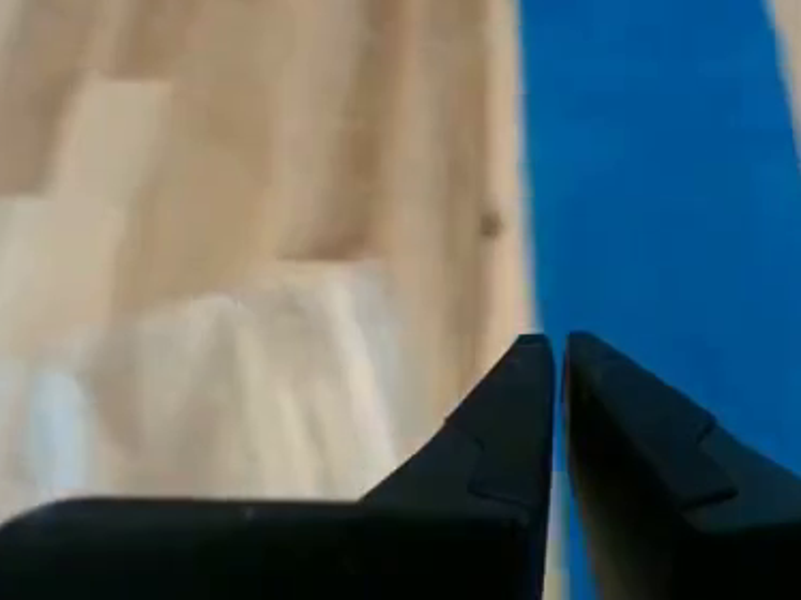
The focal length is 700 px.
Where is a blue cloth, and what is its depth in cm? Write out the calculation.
Pixel: (677, 247)
Endpoints: (532, 212), (799, 162)
Apparent size = √((799 − 532)² + (212 − 162)²) = 272 px
Real size ≈ 10.0 cm
Depth = focal length × real size ÷ apparent size = 700 × 10.0 ÷ 272 = 25.7 cm
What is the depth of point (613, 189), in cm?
25.1
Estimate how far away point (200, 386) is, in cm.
22.9
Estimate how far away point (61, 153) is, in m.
0.268
